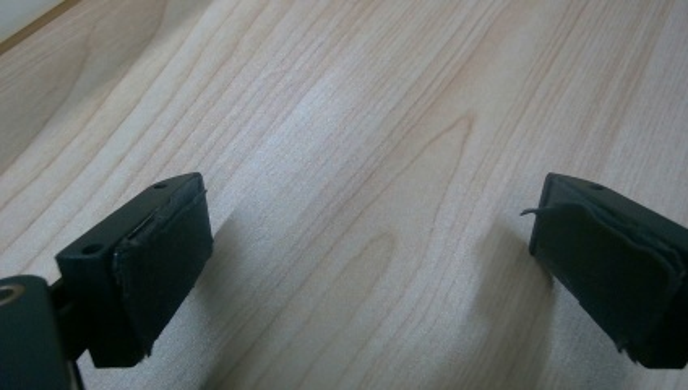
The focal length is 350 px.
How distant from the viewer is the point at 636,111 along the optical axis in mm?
116

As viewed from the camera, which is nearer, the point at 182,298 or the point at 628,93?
the point at 182,298

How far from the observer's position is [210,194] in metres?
0.104

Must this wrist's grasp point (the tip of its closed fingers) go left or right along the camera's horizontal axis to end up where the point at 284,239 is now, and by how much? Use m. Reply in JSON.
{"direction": "left", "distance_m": 0.026}

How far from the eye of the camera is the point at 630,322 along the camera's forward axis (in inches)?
2.43

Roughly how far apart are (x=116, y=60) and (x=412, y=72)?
0.105m

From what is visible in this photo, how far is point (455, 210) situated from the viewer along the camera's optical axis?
0.102 meters

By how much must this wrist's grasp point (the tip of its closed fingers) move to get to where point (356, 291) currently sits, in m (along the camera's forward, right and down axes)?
(-0.019, -0.007, 0.023)

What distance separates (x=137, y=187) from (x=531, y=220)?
0.116m

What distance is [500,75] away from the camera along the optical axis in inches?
4.79

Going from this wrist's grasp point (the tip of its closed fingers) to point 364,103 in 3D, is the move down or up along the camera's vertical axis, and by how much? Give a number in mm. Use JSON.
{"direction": "up", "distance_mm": 32}

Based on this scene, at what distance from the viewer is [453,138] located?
111mm

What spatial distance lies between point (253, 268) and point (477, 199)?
0.067 meters

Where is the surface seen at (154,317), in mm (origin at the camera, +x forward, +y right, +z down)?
(65, -35, 23)

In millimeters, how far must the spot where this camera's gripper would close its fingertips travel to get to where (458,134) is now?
34

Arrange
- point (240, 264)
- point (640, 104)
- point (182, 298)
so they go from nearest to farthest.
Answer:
point (182, 298) < point (240, 264) < point (640, 104)

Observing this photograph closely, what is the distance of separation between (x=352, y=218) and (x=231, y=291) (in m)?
0.038

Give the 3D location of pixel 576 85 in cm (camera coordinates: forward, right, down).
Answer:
(12.0, 8.0, -3.8)

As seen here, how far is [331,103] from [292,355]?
77mm

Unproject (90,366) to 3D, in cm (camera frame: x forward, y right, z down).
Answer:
(8.0, -5.8, 3.9)

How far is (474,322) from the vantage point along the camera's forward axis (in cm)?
9.0

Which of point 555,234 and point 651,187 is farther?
point 651,187

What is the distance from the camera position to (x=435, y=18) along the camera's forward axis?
0.435 feet

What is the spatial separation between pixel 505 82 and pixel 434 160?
0.041 meters

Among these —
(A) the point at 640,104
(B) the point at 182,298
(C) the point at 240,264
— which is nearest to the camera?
(B) the point at 182,298

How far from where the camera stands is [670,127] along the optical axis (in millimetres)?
113

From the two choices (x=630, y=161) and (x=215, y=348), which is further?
(x=630, y=161)
